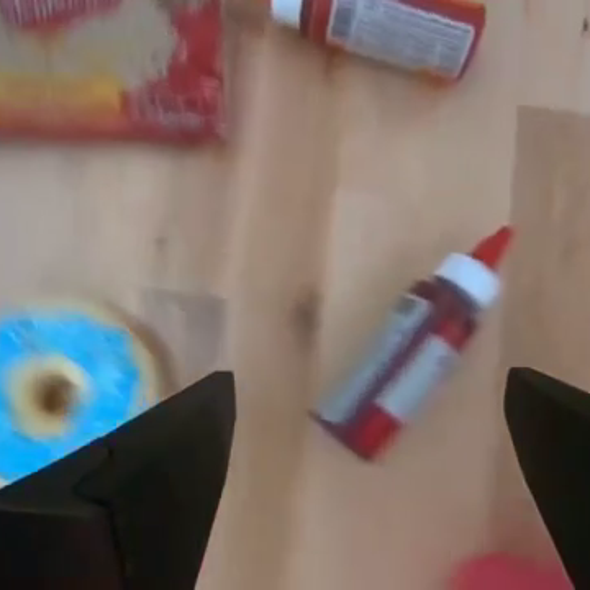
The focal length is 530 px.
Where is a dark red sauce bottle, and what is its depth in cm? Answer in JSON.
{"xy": [412, 348], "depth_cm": 21.7}
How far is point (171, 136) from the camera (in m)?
0.244
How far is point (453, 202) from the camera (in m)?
0.261
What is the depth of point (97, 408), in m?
0.209
